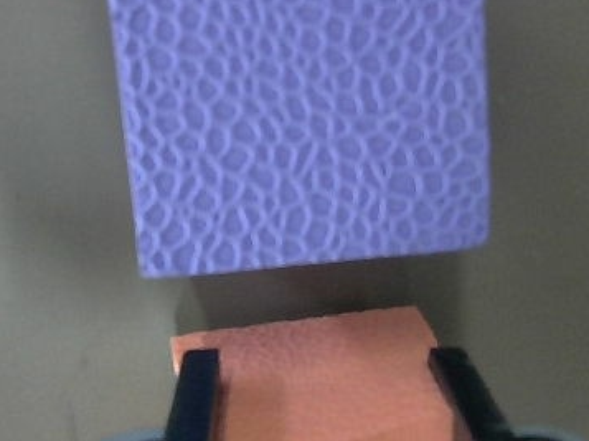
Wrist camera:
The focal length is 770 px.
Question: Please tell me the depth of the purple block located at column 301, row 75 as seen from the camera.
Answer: Somewhere near 12.2 cm.

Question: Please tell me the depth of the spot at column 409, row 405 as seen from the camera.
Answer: Somewhere near 14.1 cm.

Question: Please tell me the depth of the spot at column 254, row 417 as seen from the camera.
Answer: Somewhere near 14.1 cm.

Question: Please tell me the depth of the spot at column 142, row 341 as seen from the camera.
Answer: Somewhere near 19.5 cm.

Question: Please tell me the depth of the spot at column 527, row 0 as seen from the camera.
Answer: Somewhere near 18.9 cm.

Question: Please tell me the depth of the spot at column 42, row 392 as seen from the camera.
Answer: Somewhere near 19.4 cm.

